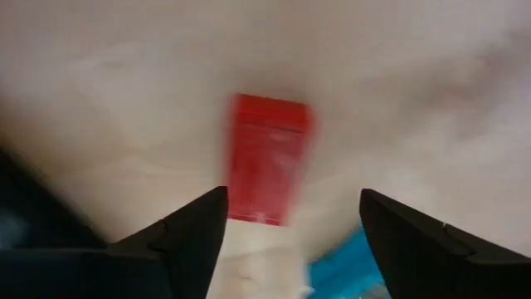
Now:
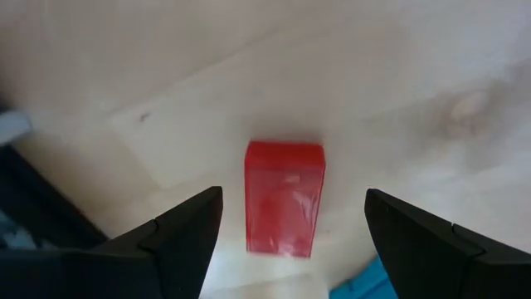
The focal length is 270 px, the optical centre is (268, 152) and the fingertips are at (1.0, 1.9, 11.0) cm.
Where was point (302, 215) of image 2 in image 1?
[284, 178]
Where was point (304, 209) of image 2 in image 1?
[287, 172]
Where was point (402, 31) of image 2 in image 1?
out of view
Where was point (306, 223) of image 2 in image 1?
[288, 187]
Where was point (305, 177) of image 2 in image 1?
[291, 138]
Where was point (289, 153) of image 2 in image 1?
[277, 109]
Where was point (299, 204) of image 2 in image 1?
[283, 166]
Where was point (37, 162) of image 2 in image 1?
out of view
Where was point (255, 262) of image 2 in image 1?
[232, 232]
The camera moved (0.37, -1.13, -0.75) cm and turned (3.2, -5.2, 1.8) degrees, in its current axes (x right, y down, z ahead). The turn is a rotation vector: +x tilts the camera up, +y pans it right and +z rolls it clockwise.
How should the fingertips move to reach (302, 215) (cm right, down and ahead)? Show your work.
In image 1: (284, 178)
Lens distortion: small
Corrected for the turn = (284, 178) rotated by (-3.2, 5.2, -1.8) degrees = (310, 193)
Shift in y = 193 - 215 = -22 px
Pixels from centre = 193 - 152 = 41 px
Depth = (focal length * move down - pixels from centre * move ahead) / shift = (270 * (-1.13) - 41 * (-0.75)) / (-22) = (-305.1 - (-30.75)) / (-22) = -274.35 / (-22) = 12.5 cm
Right of the camera = (x - centre x) * depth / focal length = (302 - 268) * 12.5 / 270 = 1.6 cm
Down from the camera = (y - centre y) * depth / focal length = (215 - 152) * 12.5 / 270 = 2.9 cm
Offset = (right, down, depth) - fingertips = (1.6, 2.9, 12.5) - (1.0, 1.9, 11.0) = (0.6, 1.0, 1.5) cm
Would the fingertips close on that exact spot? maybe
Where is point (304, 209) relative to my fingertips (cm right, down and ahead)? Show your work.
In image 1: (287, 172)
Lens distortion: small
Corrected for the turn = (287, 172) rotated by (-3.2, 5.2, -1.8) degrees = (313, 187)
Shift in y = 187 - 209 = -22 px
Pixels from centre = 187 - 152 = 35 px
Depth = (focal length * move down - pixels from centre * move ahead) / shift = (270 * (-1.13) - 35 * (-0.75)) / (-22) = (-305.1 - (-26.25)) / (-22) = -278.85 / (-22) = 12.7 cm
Right of the camera = (x - centre x) * depth / focal length = (304 - 268) * 12.7 / 270 = 1.7 cm
Down from the camera = (y - centre y) * depth / focal length = (209 - 152) * 12.7 / 270 = 2.7 cm
Offset = (right, down, depth) - fingertips = (1.7, 2.7, 12.7) - (1.0, 1.9, 11.0) = (0.7, 0.8, 1.7) cm
Would the fingertips close on that exact spot? maybe
